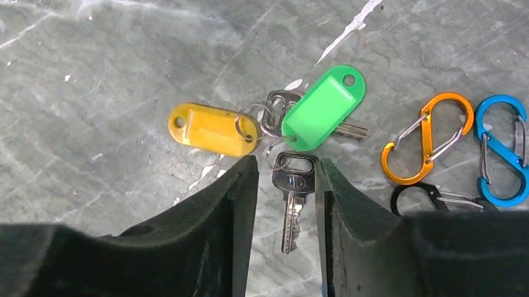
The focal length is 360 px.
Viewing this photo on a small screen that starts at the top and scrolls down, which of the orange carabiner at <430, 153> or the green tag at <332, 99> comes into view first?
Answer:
the green tag
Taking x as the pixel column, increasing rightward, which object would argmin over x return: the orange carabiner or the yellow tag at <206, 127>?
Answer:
the yellow tag
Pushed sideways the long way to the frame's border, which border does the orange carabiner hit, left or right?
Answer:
left
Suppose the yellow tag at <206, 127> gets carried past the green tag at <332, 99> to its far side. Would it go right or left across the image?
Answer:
right
